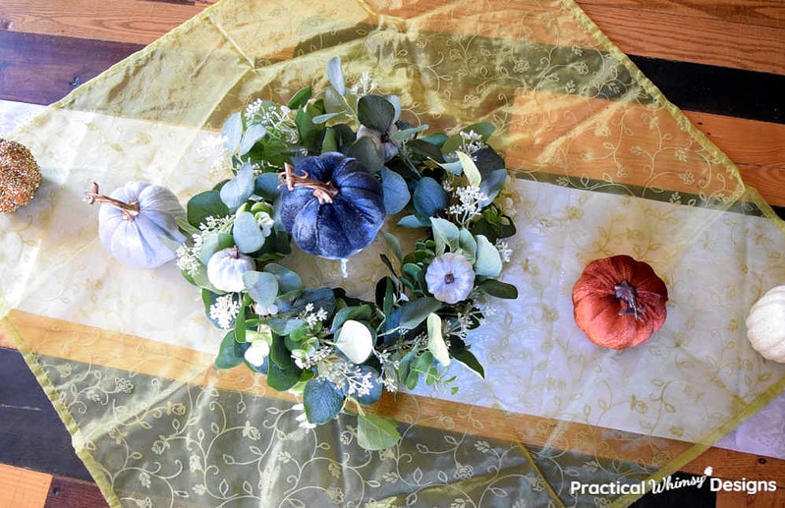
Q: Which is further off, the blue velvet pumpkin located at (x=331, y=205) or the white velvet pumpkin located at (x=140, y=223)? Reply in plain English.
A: The white velvet pumpkin is the more distant one.
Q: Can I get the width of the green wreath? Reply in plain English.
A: Best guess: 38.1 cm.
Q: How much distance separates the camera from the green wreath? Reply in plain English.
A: 97.4 cm from the camera.
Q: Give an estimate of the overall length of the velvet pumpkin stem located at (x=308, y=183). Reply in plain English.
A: Estimated 6.3 cm.
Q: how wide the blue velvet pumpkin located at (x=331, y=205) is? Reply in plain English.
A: It measures about 11.7 cm.
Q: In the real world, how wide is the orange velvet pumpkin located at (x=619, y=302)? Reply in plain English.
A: Roughly 11.4 cm.
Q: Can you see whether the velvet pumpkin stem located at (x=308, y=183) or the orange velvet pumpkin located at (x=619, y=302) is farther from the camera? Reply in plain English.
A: The orange velvet pumpkin is farther.
